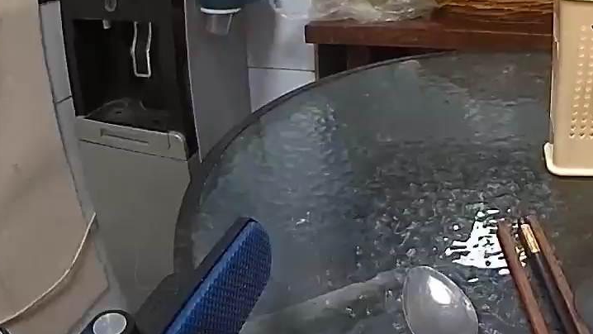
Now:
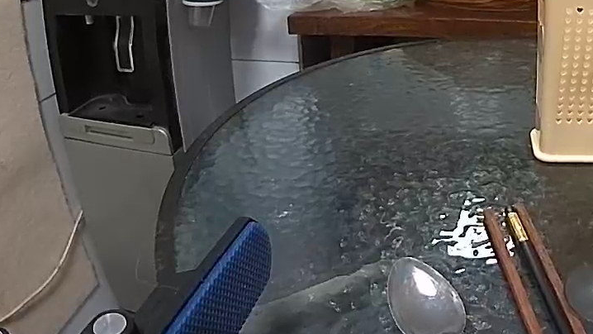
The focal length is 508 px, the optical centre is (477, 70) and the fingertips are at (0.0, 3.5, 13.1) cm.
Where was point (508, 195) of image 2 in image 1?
[521, 207]
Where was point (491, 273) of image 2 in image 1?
[504, 283]
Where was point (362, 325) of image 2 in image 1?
[377, 331]
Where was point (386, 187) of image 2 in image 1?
[402, 197]
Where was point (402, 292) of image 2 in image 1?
[417, 300]
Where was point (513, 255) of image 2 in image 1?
[525, 266]
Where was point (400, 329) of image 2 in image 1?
out of view
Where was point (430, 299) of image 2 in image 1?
[444, 308]
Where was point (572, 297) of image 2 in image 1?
[581, 307]
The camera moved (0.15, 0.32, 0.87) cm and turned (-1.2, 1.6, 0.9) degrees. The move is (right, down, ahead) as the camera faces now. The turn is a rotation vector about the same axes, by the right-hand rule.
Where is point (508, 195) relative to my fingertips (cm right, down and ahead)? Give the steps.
Match in image 1: (521, 207)
Lens distortion: small
With the camera's turn undone = (521, 207) rotated by (1.2, -1.6, -0.9) degrees = (509, 195)
Parallax in x = 509 - 508 = 1 px, too small to triangulate
Depth by eye: about 37.9 cm
Right of the camera: about 2.3 cm
Down from the camera: about 9.5 cm
From the fingertips = (right, down, depth) - fingertips = (2.3, 9.5, 37.9) - (0.0, 3.5, 13.1) = (2.3, 6.0, 24.8) cm
Is that point where the fingertips would close? no
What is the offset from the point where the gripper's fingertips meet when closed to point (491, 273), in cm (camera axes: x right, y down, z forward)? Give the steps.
Match in image 1: (504, 283)
Lens distortion: too large to triangulate
Depth by eye: about 29.1 cm
Right of the camera: about 0.9 cm
Down from the camera: about 12.3 cm
From the fingertips = (right, down, depth) - fingertips = (0.9, 12.3, 29.1) - (0.0, 3.5, 13.1) = (0.9, 8.8, 16.0) cm
Is that point where the fingertips would close? no
